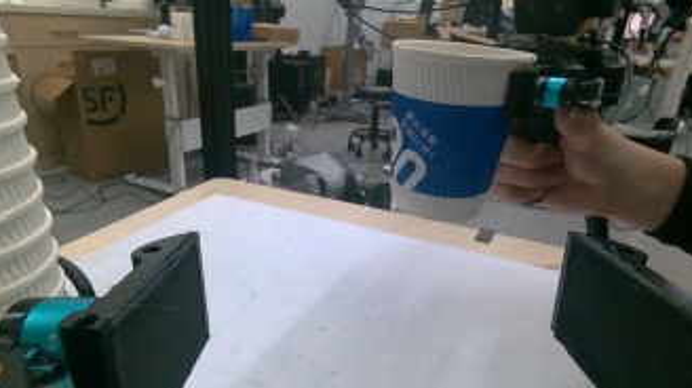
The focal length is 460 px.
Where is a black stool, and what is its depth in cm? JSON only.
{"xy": [374, 93], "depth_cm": 307.9}
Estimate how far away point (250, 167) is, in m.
2.38
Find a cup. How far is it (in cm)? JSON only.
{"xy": [450, 74], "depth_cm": 22.2}
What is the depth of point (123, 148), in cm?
253.1
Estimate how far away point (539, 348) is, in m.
0.40
